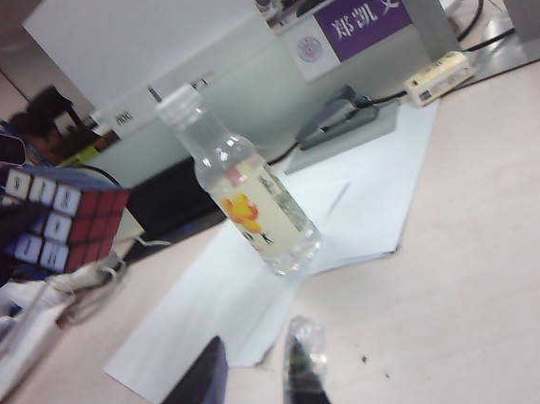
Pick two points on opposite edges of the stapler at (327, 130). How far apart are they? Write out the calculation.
True size ≈ 12.0 cm
Edge pixels: (306, 149), (365, 98)
Apparent size = sqrt((365 - 306)^2 + (149 - 98)^2) = 78 px
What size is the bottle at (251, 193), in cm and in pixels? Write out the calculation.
True size ≈ 20.2 cm
Edge pixels: (169, 96), (306, 259)
Apparent size = sqrt((306 - 169)^2 + (259 - 96)^2) = 213 px
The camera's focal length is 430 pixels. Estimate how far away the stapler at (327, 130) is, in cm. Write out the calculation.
Distance from the camera = focal length * true size / apparent size = 430 * 12.0 / 78 = 66.2 cm
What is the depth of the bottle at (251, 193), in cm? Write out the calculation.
Distance from the camera = focal length * true size / apparent size = 430 * 20.2 / 213 = 40.8 cm
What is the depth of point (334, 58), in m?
0.63
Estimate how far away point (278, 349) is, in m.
0.35
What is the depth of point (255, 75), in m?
0.68
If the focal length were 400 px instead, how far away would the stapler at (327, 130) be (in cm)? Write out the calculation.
Distance from the camera = focal length * true size / apparent size = 400 * 12.0 / 78 = 61.5 cm
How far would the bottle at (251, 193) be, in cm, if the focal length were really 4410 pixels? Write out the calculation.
Distance from the camera = focal length * true size / apparent size = 4410 * 20.2 / 213 = 418.2 cm
